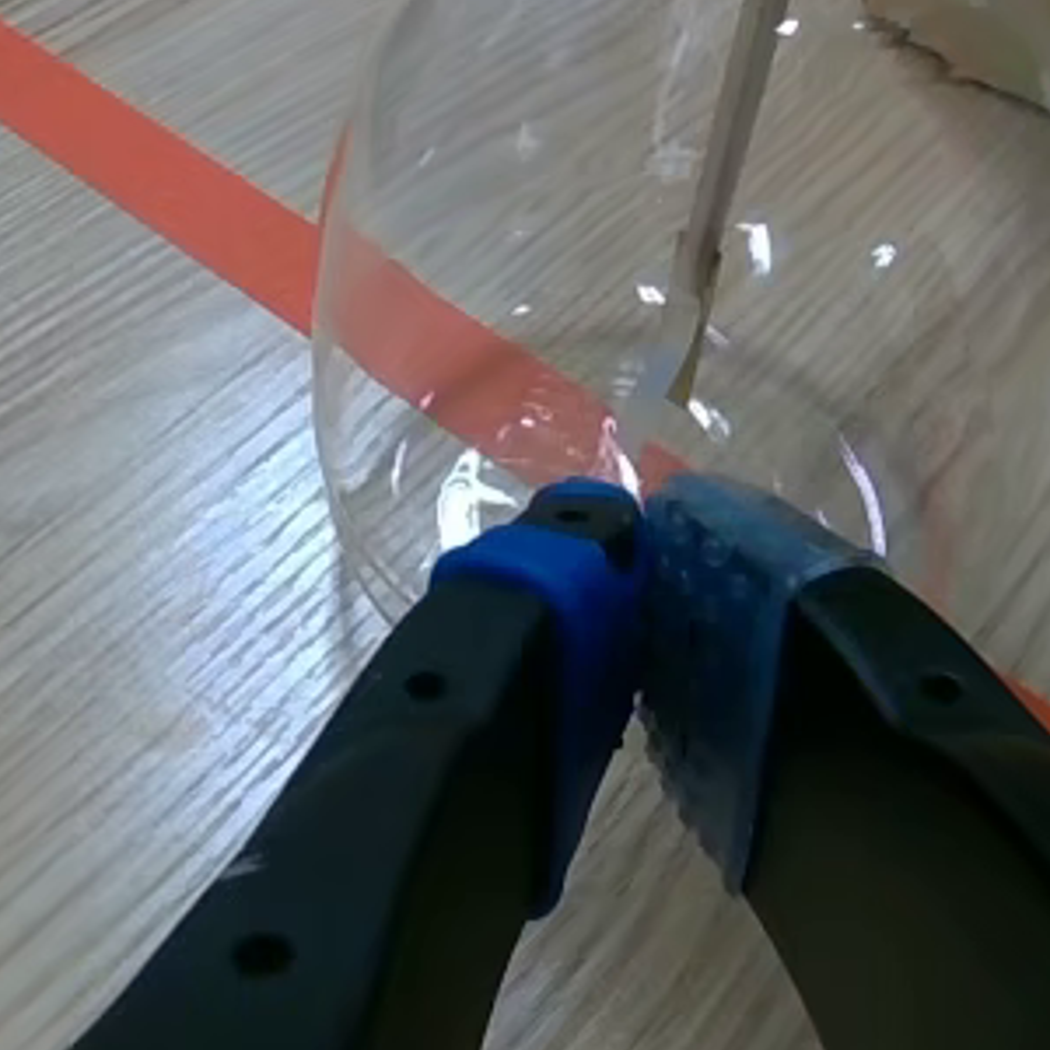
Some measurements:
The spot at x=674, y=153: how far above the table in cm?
approximately 8.3 cm
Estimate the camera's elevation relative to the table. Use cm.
approximately 16.7 cm
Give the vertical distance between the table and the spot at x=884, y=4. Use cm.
approximately 9.8 cm
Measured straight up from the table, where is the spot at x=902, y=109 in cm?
approximately 8.8 cm
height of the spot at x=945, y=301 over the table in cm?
approximately 6.7 cm
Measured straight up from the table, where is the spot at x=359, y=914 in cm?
approximately 9.7 cm
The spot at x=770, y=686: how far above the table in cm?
approximately 7.8 cm
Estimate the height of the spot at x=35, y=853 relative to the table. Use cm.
approximately 0.0 cm
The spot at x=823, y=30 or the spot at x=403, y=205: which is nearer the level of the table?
the spot at x=403, y=205
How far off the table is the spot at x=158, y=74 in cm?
approximately 0.0 cm
